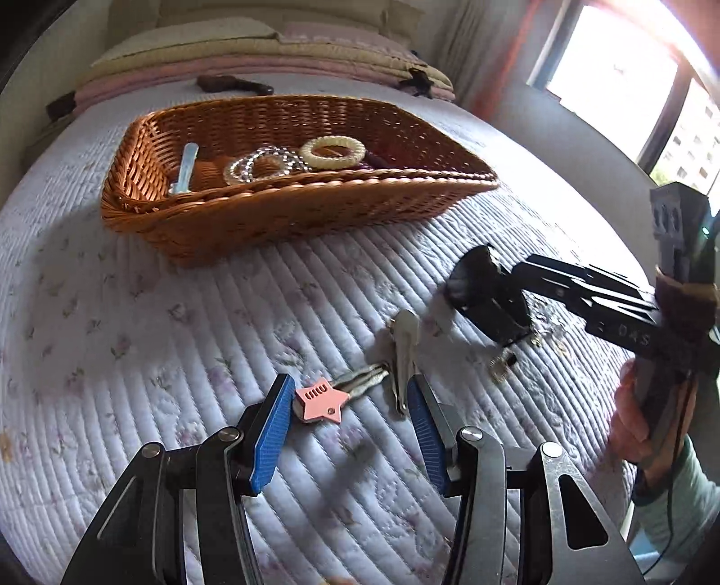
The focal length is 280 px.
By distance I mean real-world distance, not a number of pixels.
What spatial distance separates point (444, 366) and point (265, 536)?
0.421 feet

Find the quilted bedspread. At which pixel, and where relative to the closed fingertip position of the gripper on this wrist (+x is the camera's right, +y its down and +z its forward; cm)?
(135, 342), offset (-11.4, -1.6, -1.9)

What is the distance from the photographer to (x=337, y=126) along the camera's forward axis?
0.26m

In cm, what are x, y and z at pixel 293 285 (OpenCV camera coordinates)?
(-3.5, -1.3, 15.9)

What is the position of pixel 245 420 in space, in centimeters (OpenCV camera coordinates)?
(-3.7, 3.9, 8.4)

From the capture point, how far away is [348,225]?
192 millimetres

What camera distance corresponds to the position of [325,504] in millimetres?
96

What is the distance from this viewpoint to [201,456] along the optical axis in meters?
0.06

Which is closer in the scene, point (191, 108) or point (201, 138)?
point (191, 108)

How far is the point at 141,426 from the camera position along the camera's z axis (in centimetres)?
9.1

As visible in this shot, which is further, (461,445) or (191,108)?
(191,108)

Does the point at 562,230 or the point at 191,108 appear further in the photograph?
the point at 562,230

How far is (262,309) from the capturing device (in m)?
0.14

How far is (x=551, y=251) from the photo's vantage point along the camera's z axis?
298mm

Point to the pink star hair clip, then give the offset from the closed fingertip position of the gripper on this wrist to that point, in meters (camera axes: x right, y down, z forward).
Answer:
(321, 402), offset (-0.014, 0.006, -0.017)

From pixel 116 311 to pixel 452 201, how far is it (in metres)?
0.25

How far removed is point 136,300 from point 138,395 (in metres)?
0.06

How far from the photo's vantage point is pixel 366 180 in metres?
0.14

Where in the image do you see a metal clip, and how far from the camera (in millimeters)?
(404, 349), 143 millimeters

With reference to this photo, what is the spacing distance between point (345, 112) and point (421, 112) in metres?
0.55
